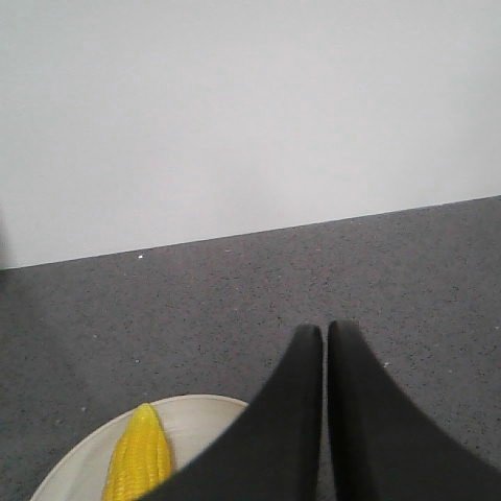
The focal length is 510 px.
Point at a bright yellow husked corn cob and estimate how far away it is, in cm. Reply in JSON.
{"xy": [140, 464], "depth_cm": 35.7}
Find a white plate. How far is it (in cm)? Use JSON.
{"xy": [193, 420], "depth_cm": 41.8}
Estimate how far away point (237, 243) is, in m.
0.667
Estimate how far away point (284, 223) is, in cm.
69.2
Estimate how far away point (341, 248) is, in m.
0.642
